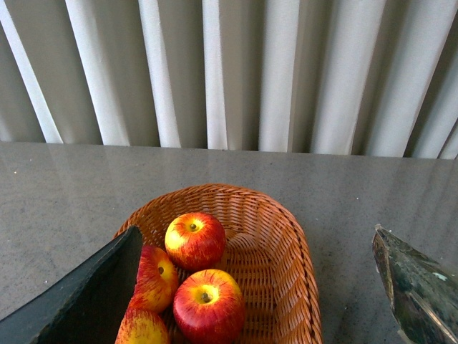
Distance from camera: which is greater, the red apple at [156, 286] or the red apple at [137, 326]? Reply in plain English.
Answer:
Of the red apple at [156, 286] and the red apple at [137, 326], the one with the larger depth is the red apple at [156, 286].
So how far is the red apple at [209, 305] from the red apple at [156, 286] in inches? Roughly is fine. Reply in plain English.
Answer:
Taking depth into account, the red apple at [209, 305] and the red apple at [156, 286] are 2 inches apart.
